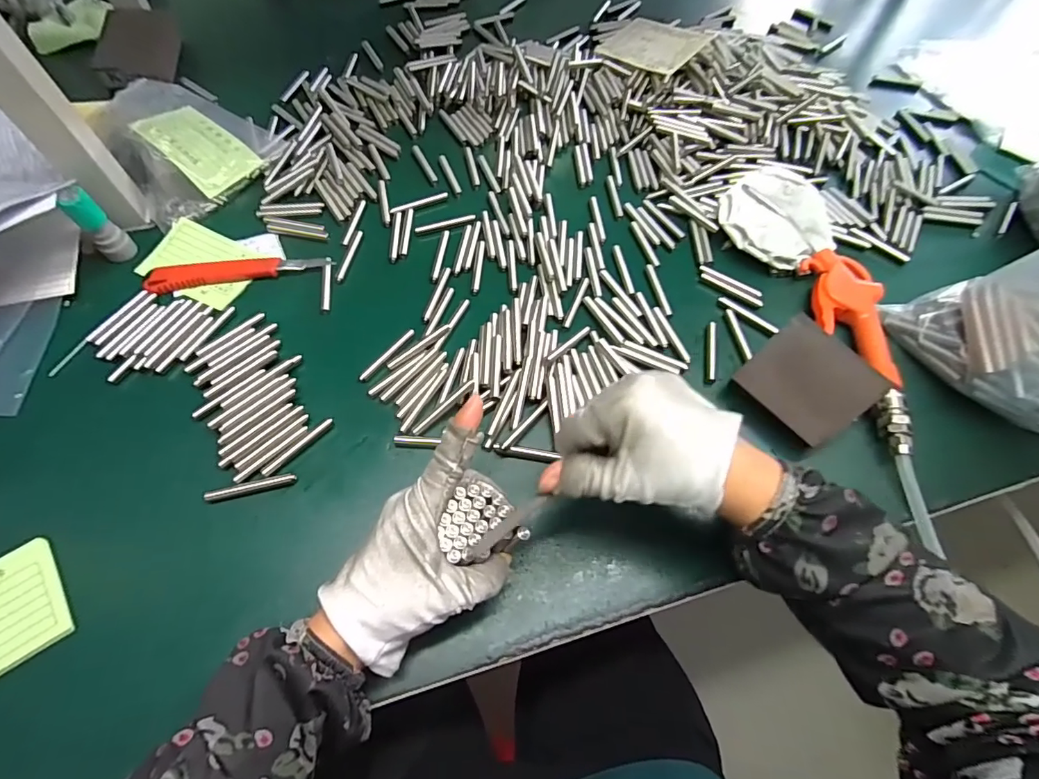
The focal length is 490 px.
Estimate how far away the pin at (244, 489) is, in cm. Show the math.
Edges: (203, 499), (296, 477)
Actual span ≈ 6.7 cm
Span in pixels = √((296 − 203)² + (499 − 477)²) = 96 px
Depth = focal length × actual span / span in pixels = 490 × 6.7 / 96 = 34.2 cm
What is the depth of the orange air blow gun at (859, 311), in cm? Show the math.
Edges: (797, 271), (900, 375)
Actual span ≈ 12.4 cm
Span in pixels = √((900 − 797)² + (375 − 271)²) = 146 px
Depth = focal length × actual span / span in pixels = 490 × 12.4 / 146 = 41.6 cm
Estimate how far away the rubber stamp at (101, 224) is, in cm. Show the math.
Edges: (61, 189), (129, 260)
Actual span ≈ 8.1 cm
Span in pixels = √((129 − 61)² + (260 − 189)²) = 98 px
Depth = focal length × actual span / span in pixels = 490 × 8.1 / 98 = 40.5 cm
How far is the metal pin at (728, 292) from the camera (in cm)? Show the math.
Edges: (699, 276), (762, 306)
Actual span ≈ 6.2 cm
Span in pixels = √((762 − 699)² + (306 − 276)²) = 70 px
Depth = focal length × actual span / span in pixels = 490 × 6.2 / 70 = 43.4 cm
